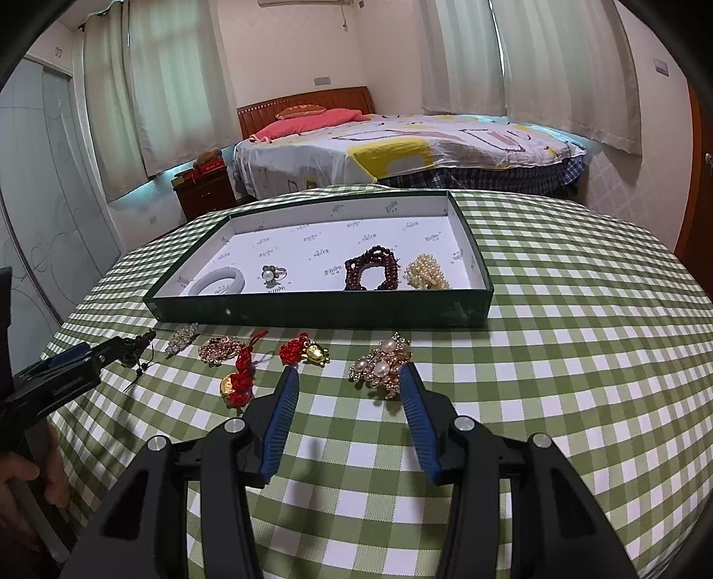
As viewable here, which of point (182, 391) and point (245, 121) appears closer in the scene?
point (182, 391)

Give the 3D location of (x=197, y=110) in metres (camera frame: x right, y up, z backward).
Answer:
(-1.253, 1.641, -1.593)

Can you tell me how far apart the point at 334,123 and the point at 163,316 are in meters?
2.099

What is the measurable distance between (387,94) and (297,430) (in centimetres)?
284.9

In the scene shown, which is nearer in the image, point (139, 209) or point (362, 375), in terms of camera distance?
point (362, 375)

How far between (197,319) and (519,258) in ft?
1.070

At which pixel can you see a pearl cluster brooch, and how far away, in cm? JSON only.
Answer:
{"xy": [382, 364], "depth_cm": 14.9}

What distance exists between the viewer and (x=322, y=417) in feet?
0.492

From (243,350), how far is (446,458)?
0.160 meters

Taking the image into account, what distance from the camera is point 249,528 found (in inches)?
1.75

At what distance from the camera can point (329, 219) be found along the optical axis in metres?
0.359

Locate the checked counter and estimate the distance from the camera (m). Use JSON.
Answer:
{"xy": [579, 356], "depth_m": 0.139}

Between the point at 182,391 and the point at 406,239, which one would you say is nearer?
the point at 182,391

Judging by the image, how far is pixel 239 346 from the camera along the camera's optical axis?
0.203 meters

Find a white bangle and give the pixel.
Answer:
(219, 282)

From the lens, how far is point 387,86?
1953mm

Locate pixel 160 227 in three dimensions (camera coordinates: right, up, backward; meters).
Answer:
(-1.724, 0.726, -2.017)

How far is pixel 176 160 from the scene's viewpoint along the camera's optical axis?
67.85 inches

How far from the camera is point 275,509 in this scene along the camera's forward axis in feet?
0.356

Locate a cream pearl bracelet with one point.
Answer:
(427,273)

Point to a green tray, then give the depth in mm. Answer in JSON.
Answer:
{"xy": [312, 312], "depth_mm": 196}

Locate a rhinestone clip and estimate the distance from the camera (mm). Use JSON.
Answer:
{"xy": [182, 340], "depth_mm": 215}

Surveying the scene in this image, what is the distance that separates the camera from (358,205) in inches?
13.45
